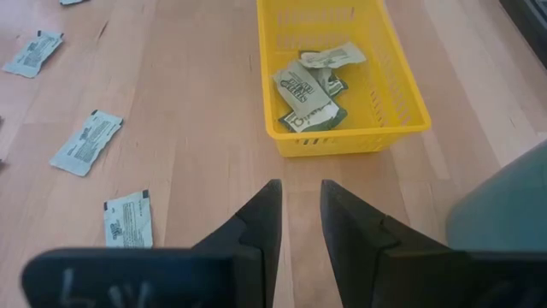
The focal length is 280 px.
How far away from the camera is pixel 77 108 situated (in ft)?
0.84

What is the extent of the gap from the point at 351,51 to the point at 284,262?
0.20 metres

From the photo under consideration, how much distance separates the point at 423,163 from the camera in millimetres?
236

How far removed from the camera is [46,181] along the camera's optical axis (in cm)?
22.1

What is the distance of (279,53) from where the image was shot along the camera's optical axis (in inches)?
11.38

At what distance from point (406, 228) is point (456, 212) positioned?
17.2 centimetres

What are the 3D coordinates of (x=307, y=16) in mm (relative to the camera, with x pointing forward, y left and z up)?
(264, -34, 131)

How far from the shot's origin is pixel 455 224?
0.20m

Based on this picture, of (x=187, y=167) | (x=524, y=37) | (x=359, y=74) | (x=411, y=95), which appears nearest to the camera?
(x=411, y=95)

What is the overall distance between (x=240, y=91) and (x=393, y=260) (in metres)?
0.24

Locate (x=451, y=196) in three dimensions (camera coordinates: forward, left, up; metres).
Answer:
(0.223, -0.145, -0.034)

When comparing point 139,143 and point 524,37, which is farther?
point 524,37

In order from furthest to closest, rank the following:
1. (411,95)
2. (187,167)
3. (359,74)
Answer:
(359,74) → (187,167) → (411,95)

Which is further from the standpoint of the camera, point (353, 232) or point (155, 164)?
point (155, 164)

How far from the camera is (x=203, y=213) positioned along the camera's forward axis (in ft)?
0.70

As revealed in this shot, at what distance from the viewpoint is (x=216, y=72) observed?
280 millimetres

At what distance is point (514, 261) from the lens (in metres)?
0.04

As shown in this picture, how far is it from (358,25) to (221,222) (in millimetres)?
225

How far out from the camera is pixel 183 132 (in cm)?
24.6

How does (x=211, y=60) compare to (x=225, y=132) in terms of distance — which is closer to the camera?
(x=225, y=132)

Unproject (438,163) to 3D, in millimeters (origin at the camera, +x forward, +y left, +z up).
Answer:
(236, -143, -9)

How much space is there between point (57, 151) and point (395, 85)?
288mm

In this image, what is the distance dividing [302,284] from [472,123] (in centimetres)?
21.5
